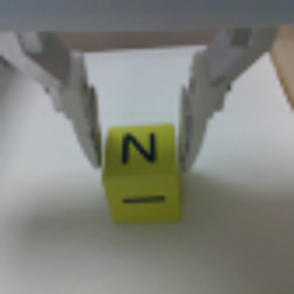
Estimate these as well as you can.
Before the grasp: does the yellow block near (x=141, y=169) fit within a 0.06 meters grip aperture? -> Yes
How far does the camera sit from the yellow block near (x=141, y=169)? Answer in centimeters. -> Around 16.2 centimeters.
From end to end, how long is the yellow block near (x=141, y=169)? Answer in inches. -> Somewhere around 1.8 inches.
